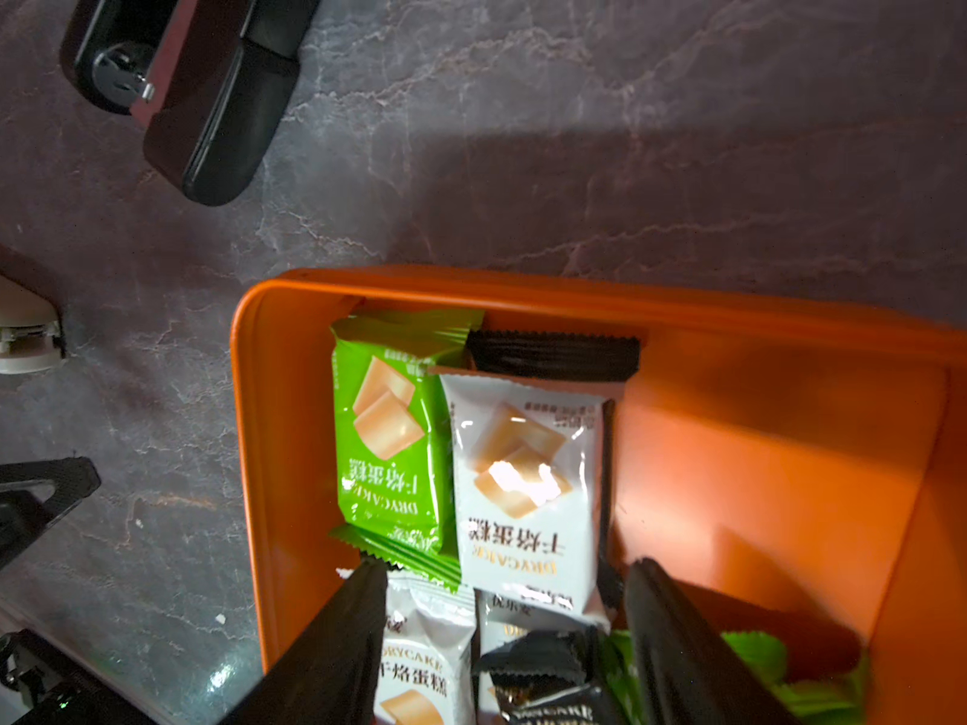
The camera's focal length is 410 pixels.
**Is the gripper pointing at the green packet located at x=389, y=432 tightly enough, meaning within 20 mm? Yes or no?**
No.

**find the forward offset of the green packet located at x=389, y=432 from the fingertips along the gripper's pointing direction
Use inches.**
2

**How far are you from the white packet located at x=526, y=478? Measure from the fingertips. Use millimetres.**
30

